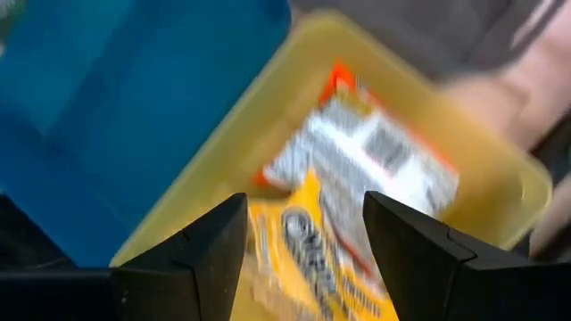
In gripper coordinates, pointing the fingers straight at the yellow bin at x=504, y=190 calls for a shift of 13.9 centimetres right and 3.3 centimetres down.
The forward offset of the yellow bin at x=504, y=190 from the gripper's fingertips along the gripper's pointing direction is 7.9 centimetres.
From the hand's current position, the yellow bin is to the right.
